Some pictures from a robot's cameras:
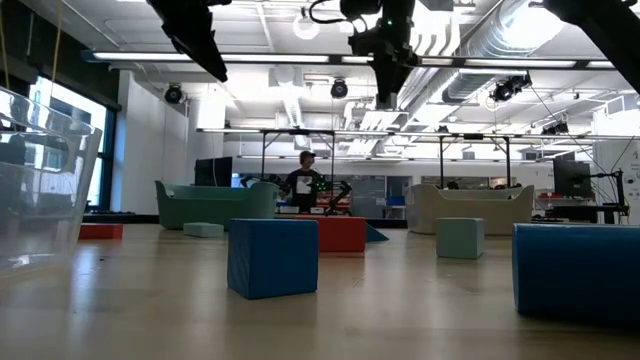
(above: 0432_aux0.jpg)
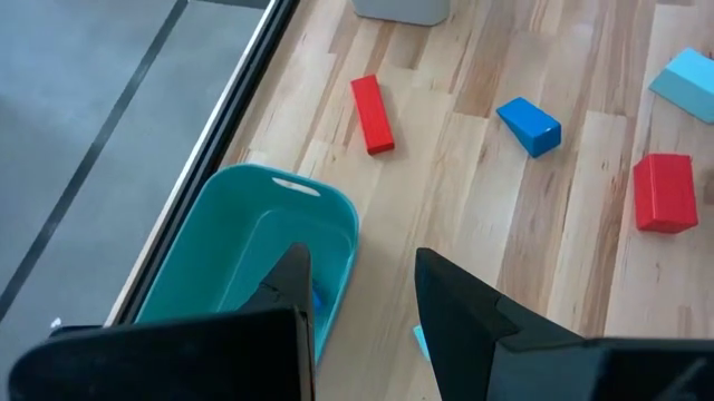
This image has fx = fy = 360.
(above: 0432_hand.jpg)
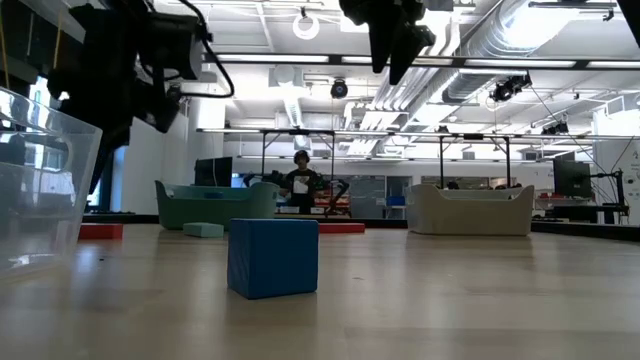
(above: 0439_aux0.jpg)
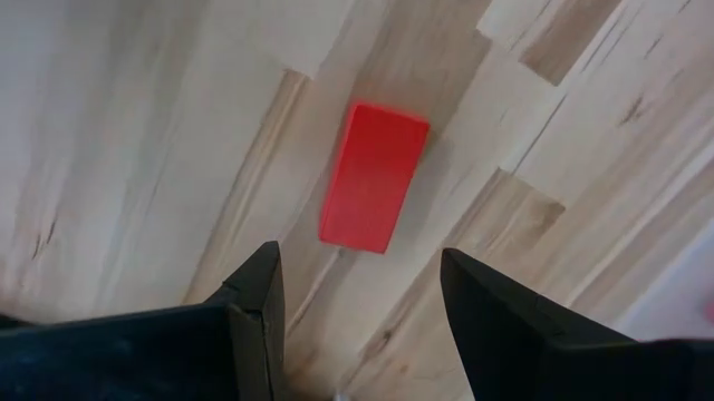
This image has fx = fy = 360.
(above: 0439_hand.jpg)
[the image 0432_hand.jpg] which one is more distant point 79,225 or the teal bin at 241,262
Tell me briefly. Depth comparison of point 79,225 and the teal bin at 241,262: the farther is point 79,225.
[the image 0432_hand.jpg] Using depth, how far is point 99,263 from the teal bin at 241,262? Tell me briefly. Straight-line distance, point 99,263 to the teal bin at 241,262: 4.7 ft.
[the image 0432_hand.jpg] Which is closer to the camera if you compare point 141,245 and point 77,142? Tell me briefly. Of point 77,142 and point 141,245, the one nearer the lens is point 141,245.
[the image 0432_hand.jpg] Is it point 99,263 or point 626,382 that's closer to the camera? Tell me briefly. Of point 99,263 and point 626,382, the camera is closer to point 626,382.
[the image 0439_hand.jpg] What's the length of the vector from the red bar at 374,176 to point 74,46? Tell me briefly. distance from the red bar at 374,176 to point 74,46 is roughly 0.4 ft
